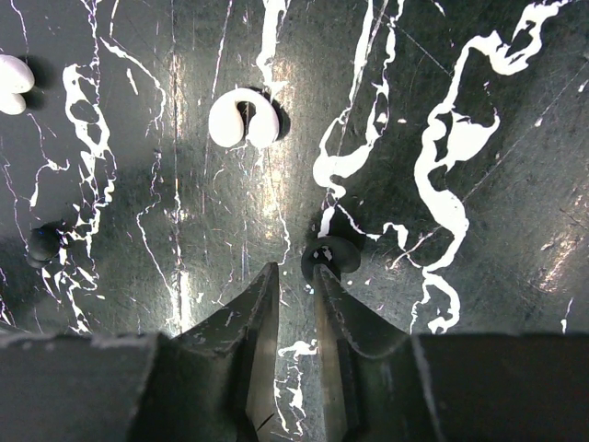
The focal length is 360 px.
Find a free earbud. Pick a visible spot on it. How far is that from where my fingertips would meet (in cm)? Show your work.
Where the fingertips would meet: pixel (293, 272), depth ≈ 14.9 cm
Free earbud: pixel (225, 123), depth ≈ 14.2 cm
Ahead = object depth − fingertip depth = 14.2 − 14.9 = -0.7 cm
Right of the fingertips ≈ -2.7 cm
Down from the fingertips ≈ -5.9 cm
Straight-line distance = √(ahead² + right² + down²) = √((-0.7)² + (-2.7)² + (-5.9)²) = 6.5 cm
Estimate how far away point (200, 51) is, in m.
0.14
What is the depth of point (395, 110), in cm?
13.1
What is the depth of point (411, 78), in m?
0.12
